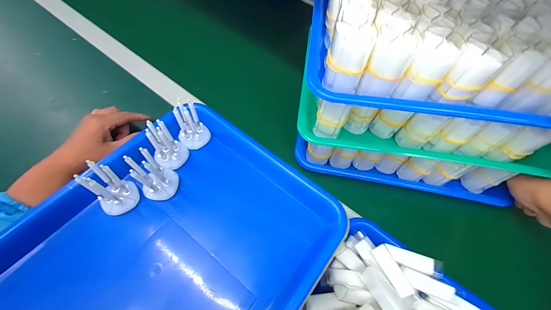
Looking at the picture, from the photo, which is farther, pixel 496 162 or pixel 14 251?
pixel 496 162

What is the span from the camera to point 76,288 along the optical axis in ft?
0.806

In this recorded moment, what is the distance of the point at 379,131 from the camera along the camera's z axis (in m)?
0.333

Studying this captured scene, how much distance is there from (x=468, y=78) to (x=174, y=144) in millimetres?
308

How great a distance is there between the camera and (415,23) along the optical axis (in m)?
0.219

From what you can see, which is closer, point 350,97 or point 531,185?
point 350,97

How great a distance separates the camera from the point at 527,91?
0.770ft

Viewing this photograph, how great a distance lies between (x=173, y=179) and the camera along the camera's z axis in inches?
10.86

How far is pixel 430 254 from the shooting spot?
0.474 meters

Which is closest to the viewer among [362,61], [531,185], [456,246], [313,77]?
[362,61]

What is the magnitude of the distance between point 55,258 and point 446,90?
0.408m

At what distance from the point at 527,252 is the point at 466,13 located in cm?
36.0

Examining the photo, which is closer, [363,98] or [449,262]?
[363,98]

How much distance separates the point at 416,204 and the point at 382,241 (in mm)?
218

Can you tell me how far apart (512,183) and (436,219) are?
156mm

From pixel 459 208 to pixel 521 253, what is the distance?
0.312 feet

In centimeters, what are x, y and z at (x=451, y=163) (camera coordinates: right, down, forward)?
(23.9, 1.1, 33.2)

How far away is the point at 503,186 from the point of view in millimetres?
353

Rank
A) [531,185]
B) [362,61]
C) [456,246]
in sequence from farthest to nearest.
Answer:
[456,246]
[531,185]
[362,61]

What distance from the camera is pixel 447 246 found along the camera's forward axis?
45.4cm

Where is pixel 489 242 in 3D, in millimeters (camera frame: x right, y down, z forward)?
(354, 144, 405)

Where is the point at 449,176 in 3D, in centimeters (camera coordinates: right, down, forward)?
(25.1, 3.1, 35.2)

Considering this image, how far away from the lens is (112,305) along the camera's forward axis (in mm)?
261
